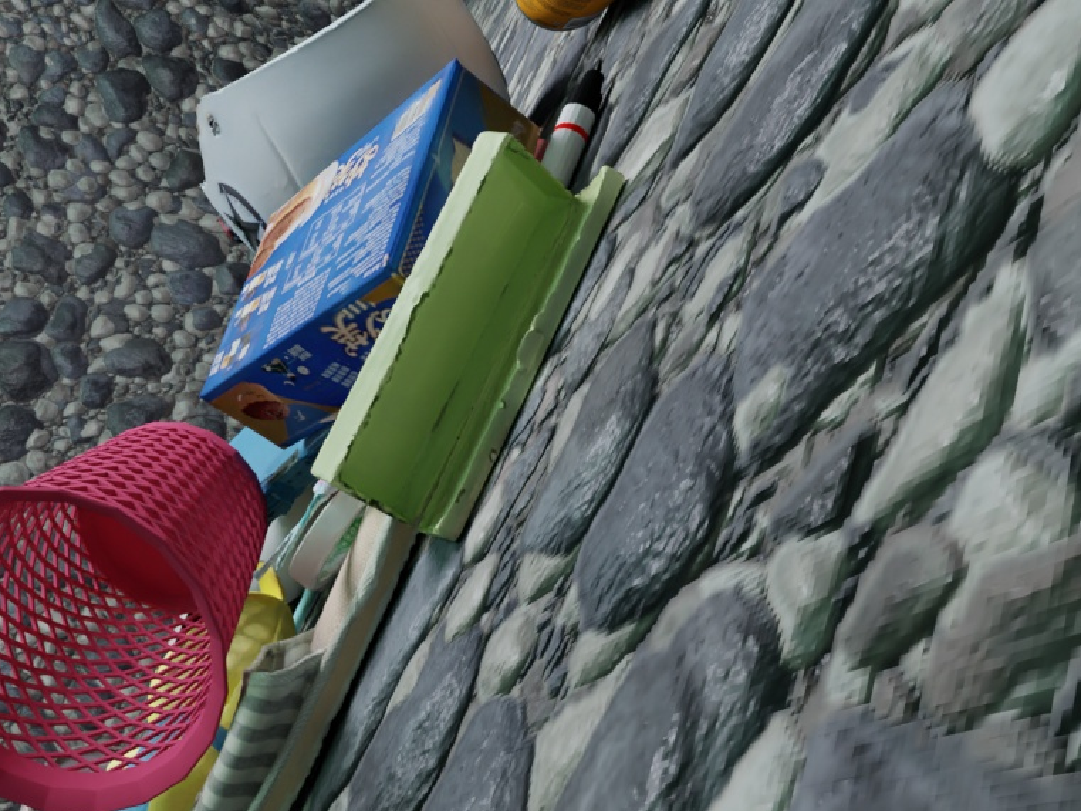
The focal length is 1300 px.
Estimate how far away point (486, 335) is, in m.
0.587
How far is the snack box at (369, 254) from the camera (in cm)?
76.6
